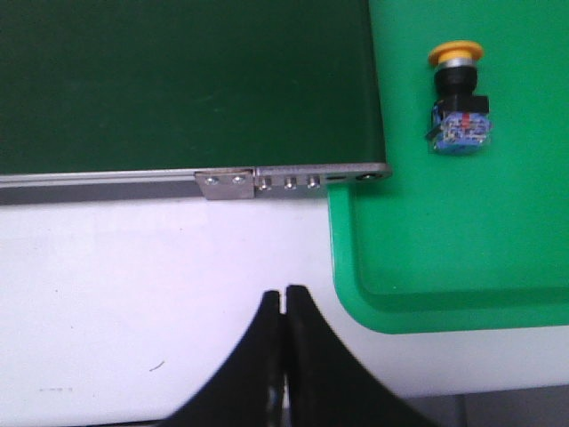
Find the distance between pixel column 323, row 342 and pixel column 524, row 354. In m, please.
0.278
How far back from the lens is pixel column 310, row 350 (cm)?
8.2
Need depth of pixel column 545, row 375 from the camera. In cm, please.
29.9
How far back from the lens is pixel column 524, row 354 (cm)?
30.1
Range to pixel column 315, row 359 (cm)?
7.9
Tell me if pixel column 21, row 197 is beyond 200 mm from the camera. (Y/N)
Y.
